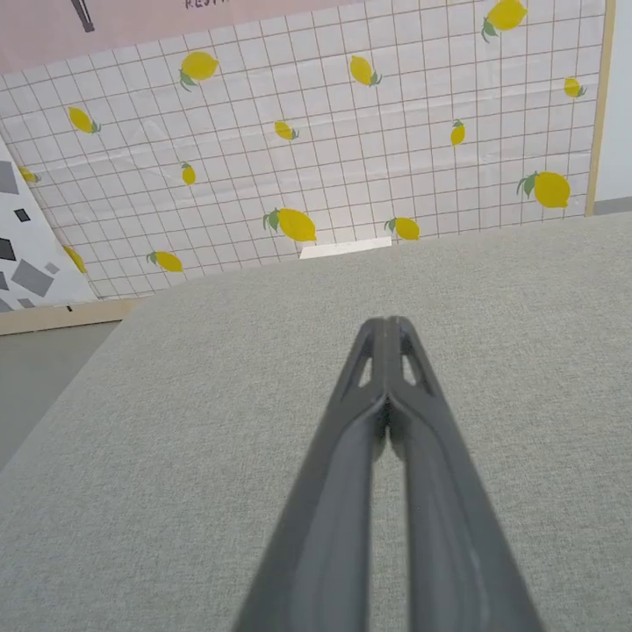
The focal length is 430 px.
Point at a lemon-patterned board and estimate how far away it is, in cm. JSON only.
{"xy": [333, 125], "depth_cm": 89.5}
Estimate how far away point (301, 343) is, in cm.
36.3
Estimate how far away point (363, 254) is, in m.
0.50
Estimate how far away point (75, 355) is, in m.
1.08
